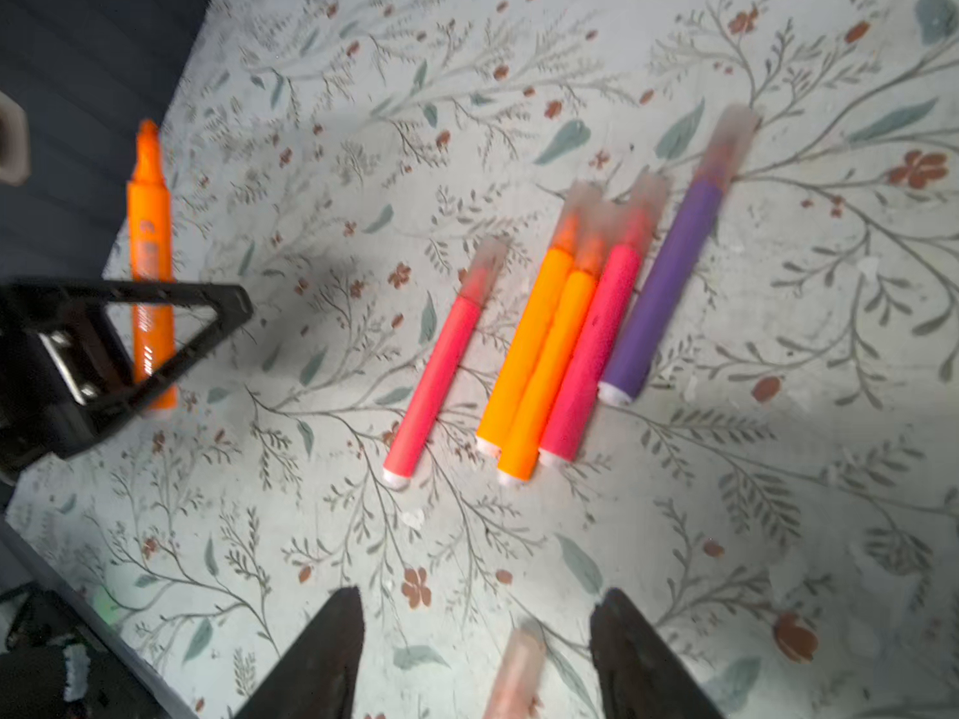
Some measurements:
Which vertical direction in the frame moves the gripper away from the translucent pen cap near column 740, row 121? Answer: Down
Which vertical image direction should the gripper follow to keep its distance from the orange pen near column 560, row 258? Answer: Down
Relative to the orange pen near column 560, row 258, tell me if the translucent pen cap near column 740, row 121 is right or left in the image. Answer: Right
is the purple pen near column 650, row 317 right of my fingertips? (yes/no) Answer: Yes
